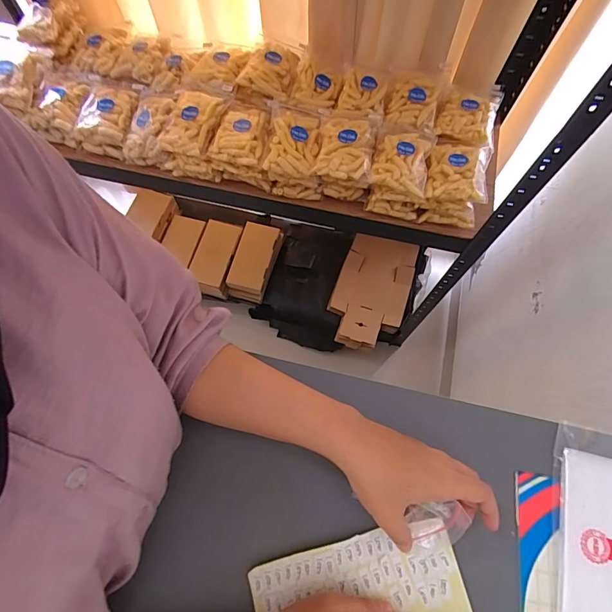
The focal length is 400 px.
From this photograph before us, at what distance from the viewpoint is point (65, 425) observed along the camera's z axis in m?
0.211

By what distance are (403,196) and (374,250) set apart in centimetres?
61.7

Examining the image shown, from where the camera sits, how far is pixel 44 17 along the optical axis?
0.712 m

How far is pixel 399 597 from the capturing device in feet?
1.024

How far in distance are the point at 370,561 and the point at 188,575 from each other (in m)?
0.144

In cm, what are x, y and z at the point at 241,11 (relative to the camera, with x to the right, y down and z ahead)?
(-12.3, -56.2, 76.1)

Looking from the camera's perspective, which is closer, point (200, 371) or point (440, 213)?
point (200, 371)

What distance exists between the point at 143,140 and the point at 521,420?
675 mm

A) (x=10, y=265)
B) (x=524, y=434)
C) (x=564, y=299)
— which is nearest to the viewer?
(x=10, y=265)

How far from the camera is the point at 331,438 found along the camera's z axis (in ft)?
0.956

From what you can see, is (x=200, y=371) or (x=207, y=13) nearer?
(x=200, y=371)

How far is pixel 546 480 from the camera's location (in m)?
0.346

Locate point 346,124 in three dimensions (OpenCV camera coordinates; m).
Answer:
(0.065, -0.293, 0.642)

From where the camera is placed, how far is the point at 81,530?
22.5 cm

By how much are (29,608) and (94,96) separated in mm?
765

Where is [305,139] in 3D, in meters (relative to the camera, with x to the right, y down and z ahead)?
(-0.001, -0.263, 0.630)

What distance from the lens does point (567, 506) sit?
1.106 ft

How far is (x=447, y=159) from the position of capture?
2.047 feet

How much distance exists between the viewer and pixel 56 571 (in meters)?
0.210

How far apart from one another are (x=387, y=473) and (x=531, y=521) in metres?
0.155

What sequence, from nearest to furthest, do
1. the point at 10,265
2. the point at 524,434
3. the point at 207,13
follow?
the point at 10,265 → the point at 524,434 → the point at 207,13

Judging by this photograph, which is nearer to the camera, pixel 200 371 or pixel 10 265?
pixel 10 265

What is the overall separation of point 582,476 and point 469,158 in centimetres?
47.0
